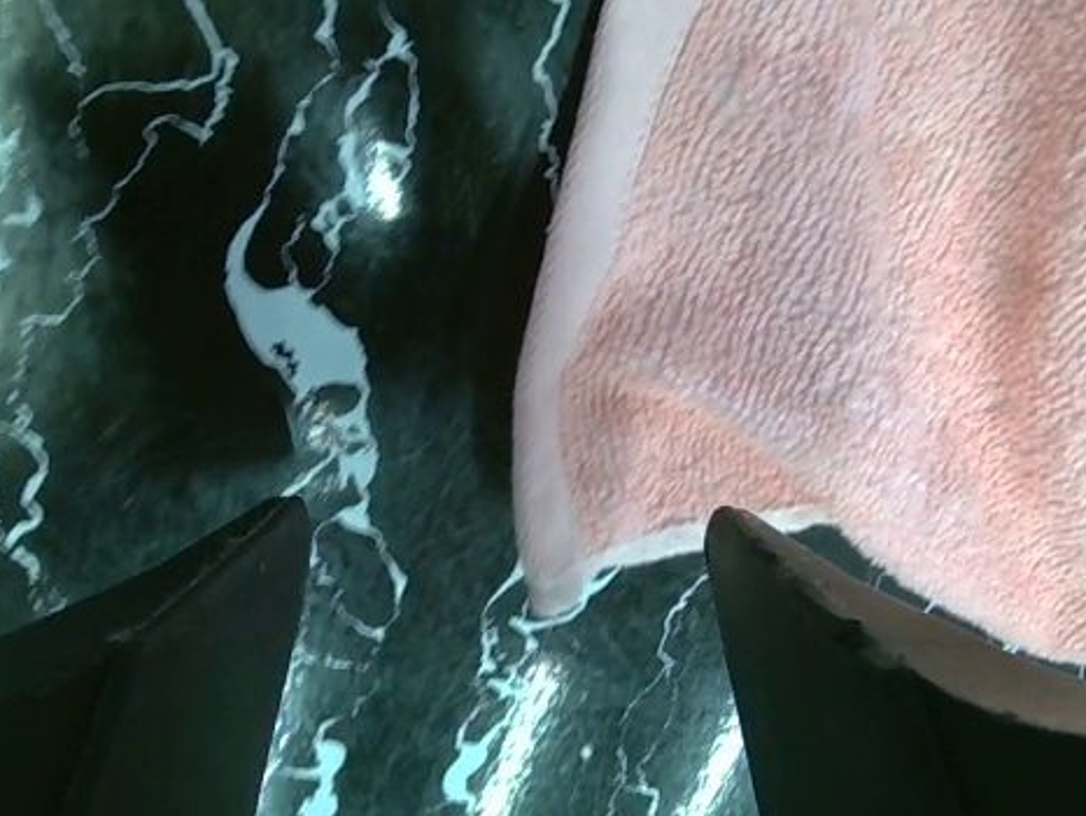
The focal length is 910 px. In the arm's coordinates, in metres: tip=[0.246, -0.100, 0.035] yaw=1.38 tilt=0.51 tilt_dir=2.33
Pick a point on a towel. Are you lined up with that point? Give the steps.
Towel: pixel (900, 273)
Where the gripper would land: (463, 456)
Offset right in the picture ≈ 0.080 m
Offset up in the picture ≈ 0.034 m
Picture right, in the arm's axes = (cos(yaw), sin(yaw)) = (cos(1.38), sin(1.38)) = (0.190, 0.982)
Picture up, in the arm's axes = (-sin(yaw), cos(yaw)) = (-0.982, 0.190)
Move = offset right × picture right + offset up × picture up = 0.080 × (0.190, 0.982) + 0.034 × (-0.982, 0.190) = (-0.018, 0.085) m
Target = tip + move = (0.246, -0.100) + (-0.018, 0.085) = (0.228, -0.015) m
Length of the move = √((-0.018)² + 0.085²) = 0.087 m
Lined up (within 0.02 m)? 0.087 ≥ 0.02, so no
